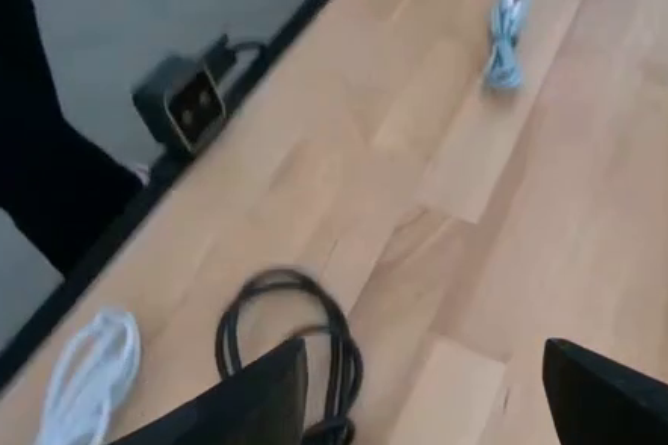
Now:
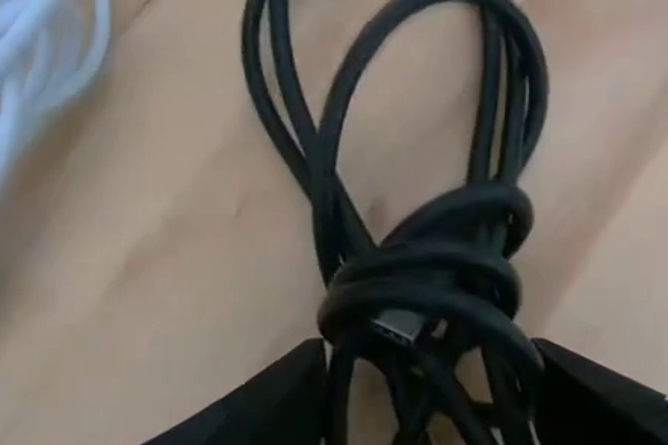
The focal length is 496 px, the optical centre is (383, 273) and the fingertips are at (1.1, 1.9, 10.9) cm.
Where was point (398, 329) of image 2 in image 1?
out of view
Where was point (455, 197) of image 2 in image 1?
[320, 426]
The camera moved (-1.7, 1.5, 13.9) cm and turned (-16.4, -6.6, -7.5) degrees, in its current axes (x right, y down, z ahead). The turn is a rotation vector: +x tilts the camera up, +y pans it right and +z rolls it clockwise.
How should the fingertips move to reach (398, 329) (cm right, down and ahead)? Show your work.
Same point in image 1: out of view, so can't triangulate
Estimated depth ≈ 9.1 cm
Right of the camera = (x - centre x) · depth / focal length = (398 - 383) · 9.1 / 496 = 0.3 cm
Down from the camera = (y - centre y) · depth / focal length = (329 - 273) · 9.1 / 496 = 1.0 cm
Offset = (right, down, depth) - fingertips = (0.3, 1.0, 9.1) - (1.1, 1.9, 10.9) = (-0.8, -0.9, -1.8) cm
Is that point where the fingertips would close? maybe
